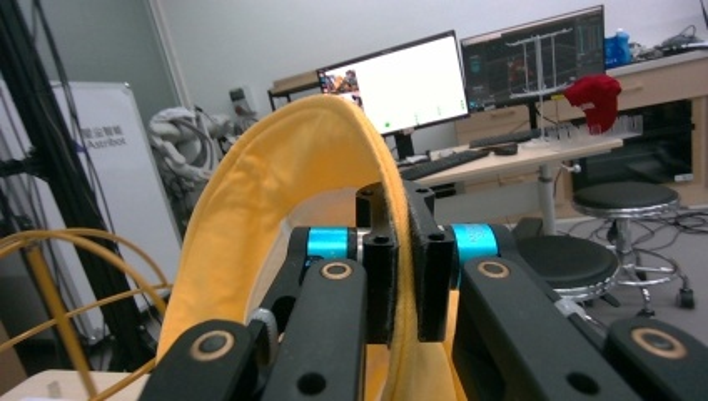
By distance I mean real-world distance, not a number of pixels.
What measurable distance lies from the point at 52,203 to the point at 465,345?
158.2cm

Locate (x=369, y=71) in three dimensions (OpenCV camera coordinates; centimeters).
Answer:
(7.5, -57.3, 159.3)

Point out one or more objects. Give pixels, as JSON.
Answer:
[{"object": "yellow-orange brim", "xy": [399, 276]}]

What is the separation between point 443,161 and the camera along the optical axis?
4.807 ft

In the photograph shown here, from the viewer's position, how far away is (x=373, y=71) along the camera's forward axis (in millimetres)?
1591

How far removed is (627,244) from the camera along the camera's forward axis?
4.379 feet

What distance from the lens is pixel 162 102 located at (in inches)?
128.07

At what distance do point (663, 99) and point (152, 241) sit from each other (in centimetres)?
312.2

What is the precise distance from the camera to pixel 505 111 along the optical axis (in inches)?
87.18

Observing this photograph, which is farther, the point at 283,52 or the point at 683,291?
the point at 283,52

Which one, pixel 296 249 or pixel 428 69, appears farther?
pixel 428 69

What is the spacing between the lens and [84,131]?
1.830 m

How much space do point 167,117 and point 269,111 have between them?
2.981ft

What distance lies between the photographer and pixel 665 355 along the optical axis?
0.166ft

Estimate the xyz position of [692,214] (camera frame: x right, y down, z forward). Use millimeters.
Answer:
(1898, 75, 2014)

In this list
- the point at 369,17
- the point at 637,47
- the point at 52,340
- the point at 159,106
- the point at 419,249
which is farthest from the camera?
the point at 159,106

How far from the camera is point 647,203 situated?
1223 mm

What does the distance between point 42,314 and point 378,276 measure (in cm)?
234.9
